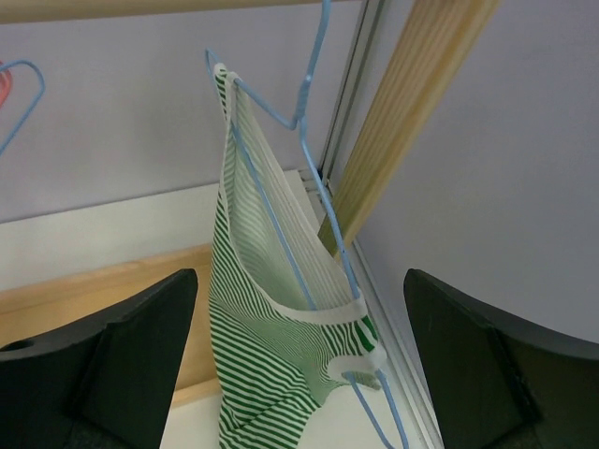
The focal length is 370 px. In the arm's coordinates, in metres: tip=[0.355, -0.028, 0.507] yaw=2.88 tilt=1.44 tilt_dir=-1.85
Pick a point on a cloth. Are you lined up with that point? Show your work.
Cloth: at (255, 282)
Spot straight below the gripper: (266, 407)
Gap right in the picture: about -0.022 m
Gap up in the picture: about 0.087 m
Picture right, in the arm's axes = (cos(yaw), sin(yaw)) = (cos(2.88), sin(2.88)) = (-0.966, 0.259)
Picture up, in the arm's axes = (-sin(yaw), cos(yaw)) = (-0.259, -0.966)
Move = gap right * picture right + gap up * picture up = -0.022 * (-0.966, 0.259) + 0.087 * (-0.259, -0.966) = (-0.001, -0.090) m
Goal = tip + move = (0.355, -0.028) + (-0.001, -0.090) = (0.354, -0.118) m
Distance to move = sqrt((-0.001)^2 + (-0.090)^2) = 0.090 m
Lined up (within 0.02 m)? 0.090 >= 0.02, so no
